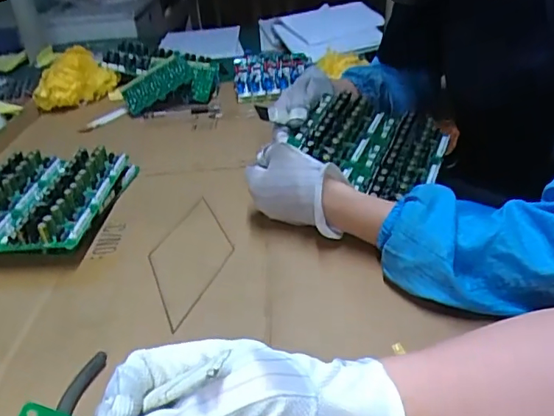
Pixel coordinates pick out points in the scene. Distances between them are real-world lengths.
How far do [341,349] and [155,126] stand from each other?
542 millimetres

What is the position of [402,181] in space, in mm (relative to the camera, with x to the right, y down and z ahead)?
(134, -29, 552)

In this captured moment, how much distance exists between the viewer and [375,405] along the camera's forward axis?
251 millimetres

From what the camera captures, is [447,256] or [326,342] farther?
[326,342]

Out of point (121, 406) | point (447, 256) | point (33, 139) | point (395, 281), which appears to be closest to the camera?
point (121, 406)

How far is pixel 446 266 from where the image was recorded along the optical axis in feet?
1.321

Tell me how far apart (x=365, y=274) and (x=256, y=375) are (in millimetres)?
253

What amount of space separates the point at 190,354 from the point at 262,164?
30.9 cm

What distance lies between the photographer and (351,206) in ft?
1.593

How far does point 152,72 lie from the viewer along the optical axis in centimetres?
89.4

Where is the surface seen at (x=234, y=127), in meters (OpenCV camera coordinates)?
(-0.070, -0.131, 0.848)

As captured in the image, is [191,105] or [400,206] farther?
[191,105]

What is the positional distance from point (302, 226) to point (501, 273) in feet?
0.655

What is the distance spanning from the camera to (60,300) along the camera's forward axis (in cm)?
47.8

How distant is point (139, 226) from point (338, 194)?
0.771 ft

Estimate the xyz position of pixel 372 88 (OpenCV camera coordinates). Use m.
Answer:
(0.140, -0.174, 0.756)

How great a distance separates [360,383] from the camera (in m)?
0.262

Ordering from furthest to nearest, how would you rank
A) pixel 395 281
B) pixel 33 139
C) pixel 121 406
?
pixel 33 139 → pixel 395 281 → pixel 121 406

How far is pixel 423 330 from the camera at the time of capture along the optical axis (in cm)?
42.6

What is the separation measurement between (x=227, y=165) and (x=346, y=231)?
10.45 inches

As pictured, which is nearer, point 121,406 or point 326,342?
point 121,406

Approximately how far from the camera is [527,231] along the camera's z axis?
415 mm

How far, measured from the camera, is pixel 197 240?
21.81 inches
